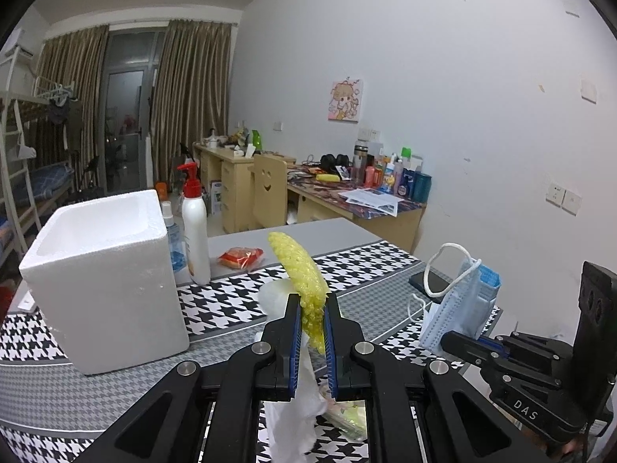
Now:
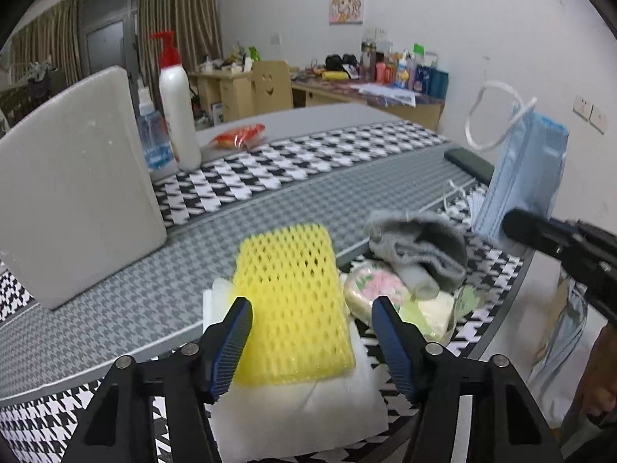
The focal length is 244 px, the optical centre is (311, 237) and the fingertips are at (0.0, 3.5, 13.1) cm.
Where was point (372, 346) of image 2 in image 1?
[327, 430]
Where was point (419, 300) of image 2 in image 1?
[358, 406]
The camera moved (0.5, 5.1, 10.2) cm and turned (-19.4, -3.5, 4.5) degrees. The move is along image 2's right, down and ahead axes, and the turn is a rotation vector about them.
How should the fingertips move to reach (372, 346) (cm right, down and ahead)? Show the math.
Match in image 1: (327, 430)
Lens distortion: too large to triangulate
Estimated depth ~ 13.9 cm
Right of the camera ~ 3.8 cm
Down from the camera ~ 6.8 cm
Offset = (right, down, depth) - fingertips = (3.8, 6.8, 13.9) - (0.0, 3.5, 13.1) = (3.8, 3.3, 0.8) cm
Between the fingers? no
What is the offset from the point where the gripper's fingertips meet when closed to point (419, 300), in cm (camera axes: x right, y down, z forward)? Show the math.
Match in image 1: (358, 406)
Lens distortion: too large to triangulate
Estimated depth ~ 13.9 cm
Right of the camera ~ 6.8 cm
Down from the camera ~ 3.9 cm
Offset = (right, down, depth) - fingertips = (6.8, 3.9, 13.9) - (0.0, 3.5, 13.1) = (6.8, 0.4, 0.8) cm
Between the fingers? no
